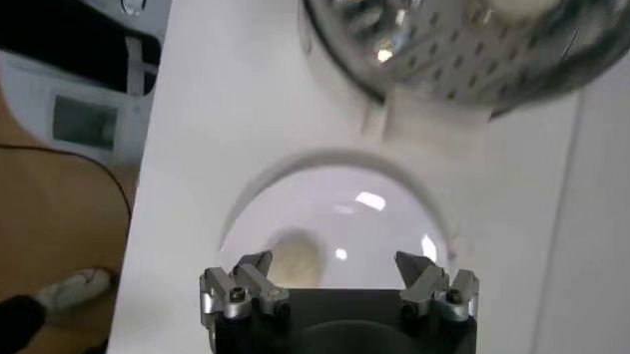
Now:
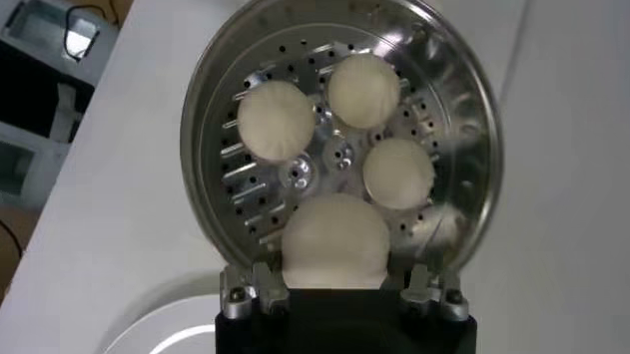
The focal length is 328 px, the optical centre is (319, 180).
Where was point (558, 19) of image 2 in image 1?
out of view
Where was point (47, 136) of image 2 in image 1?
[125, 91]
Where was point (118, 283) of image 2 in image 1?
[226, 179]
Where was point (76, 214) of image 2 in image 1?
[178, 116]
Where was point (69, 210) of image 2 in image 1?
[171, 113]
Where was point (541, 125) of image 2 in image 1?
out of view
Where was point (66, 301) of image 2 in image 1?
[184, 199]
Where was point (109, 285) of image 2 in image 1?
[218, 181]
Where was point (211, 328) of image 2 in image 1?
[320, 215]
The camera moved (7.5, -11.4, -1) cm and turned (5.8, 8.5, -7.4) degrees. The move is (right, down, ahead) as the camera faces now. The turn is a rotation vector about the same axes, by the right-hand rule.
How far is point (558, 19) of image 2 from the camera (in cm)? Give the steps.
Match in image 1: out of view, so can't triangulate
Depth by eye ≈ 53.6 cm
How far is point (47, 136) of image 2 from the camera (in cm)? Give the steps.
Match in image 1: (125, 91)
Lens distortion: small
With the camera's turn undone = (125, 91) rotated by (-5.8, -8.5, 7.4) degrees = (72, 89)
Parallax in y = 89 - 136 = -47 px
Pixels from centre = 89 - 180 = -91 px
Depth = (focal length × move down - pixels from centre × move ahead) / parallax = (328 × (-11.4) - (-91) × (-1)) / (-47) = (-3739.2 - 91) / (-47) = -3830.2 / (-47) = 81.5 cm
